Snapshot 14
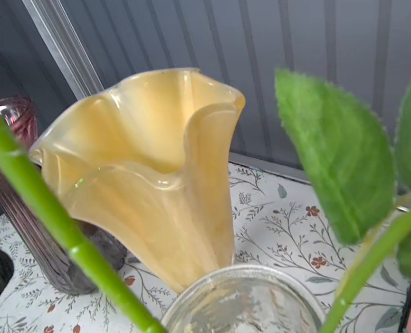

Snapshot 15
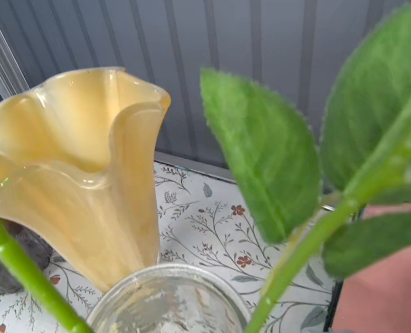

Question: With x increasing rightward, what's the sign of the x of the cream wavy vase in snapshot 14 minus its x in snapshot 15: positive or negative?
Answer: positive

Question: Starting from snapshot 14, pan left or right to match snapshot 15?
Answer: right

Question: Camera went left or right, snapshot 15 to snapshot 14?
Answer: left

